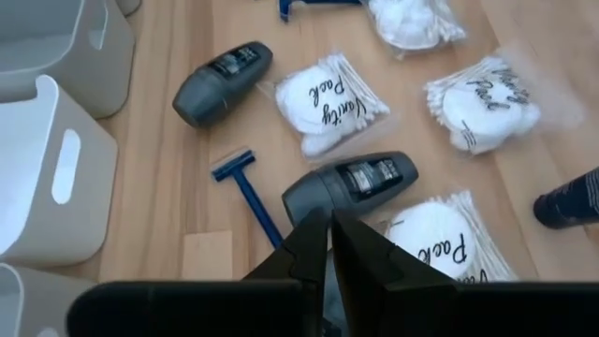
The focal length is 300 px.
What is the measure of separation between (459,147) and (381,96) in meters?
0.084

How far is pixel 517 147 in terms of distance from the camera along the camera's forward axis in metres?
0.262

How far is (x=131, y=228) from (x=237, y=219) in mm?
93

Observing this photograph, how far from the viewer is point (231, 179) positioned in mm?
271

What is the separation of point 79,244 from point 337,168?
0.680 feet

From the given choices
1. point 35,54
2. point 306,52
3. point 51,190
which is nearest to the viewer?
point 51,190

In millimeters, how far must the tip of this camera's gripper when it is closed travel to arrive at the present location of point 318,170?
126

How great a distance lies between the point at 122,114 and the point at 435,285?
1.121 feet

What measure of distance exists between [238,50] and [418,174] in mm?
202

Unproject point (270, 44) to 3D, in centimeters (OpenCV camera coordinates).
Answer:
(-3.4, -13.7, 32.5)

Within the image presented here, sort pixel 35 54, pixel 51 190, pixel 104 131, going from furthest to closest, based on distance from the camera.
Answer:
pixel 35 54 → pixel 104 131 → pixel 51 190

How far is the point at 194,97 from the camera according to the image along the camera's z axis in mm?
261

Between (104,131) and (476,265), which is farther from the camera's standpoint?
(104,131)

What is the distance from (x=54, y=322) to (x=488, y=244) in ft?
0.975

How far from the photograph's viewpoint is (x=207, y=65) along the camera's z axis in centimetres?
27.4

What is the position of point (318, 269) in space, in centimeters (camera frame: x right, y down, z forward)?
(0.4, 2.1, 6.5)

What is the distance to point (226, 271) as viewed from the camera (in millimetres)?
242

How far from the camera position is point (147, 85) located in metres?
0.319

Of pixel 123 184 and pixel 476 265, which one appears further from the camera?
pixel 123 184

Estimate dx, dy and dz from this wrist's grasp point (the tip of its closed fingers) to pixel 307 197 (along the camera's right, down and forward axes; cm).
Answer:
(-0.6, 0.0, 11.3)

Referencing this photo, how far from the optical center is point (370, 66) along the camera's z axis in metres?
0.305

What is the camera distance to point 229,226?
255mm

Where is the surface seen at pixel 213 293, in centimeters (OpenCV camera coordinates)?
(-1.0, 1.4, 3.5)

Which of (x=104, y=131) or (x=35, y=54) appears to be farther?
(x=35, y=54)

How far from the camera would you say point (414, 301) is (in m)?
0.046

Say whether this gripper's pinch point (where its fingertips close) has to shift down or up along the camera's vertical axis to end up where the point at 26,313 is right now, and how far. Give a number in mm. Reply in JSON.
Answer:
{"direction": "down", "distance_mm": 63}

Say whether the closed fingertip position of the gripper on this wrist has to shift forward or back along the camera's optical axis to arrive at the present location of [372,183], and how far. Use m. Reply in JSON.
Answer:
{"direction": "forward", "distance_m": 0.119}
